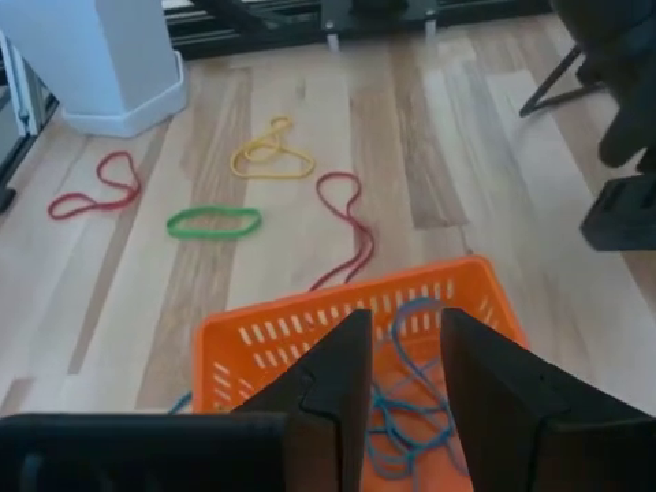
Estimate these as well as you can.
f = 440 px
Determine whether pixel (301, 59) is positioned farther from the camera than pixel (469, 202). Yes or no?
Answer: Yes.
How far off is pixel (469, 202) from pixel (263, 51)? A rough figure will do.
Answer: Roughly 324 mm.
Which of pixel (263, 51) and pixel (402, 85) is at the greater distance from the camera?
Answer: Pixel (263, 51).
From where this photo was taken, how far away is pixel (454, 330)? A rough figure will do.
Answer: Roughly 90 mm.
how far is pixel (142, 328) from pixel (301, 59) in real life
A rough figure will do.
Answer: Roughly 331 mm.
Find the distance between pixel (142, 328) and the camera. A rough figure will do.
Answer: Roughly 306 mm.
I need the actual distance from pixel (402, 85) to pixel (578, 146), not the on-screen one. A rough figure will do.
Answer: Roughly 175 mm.
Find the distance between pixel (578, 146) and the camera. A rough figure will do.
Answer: Roughly 338 mm.
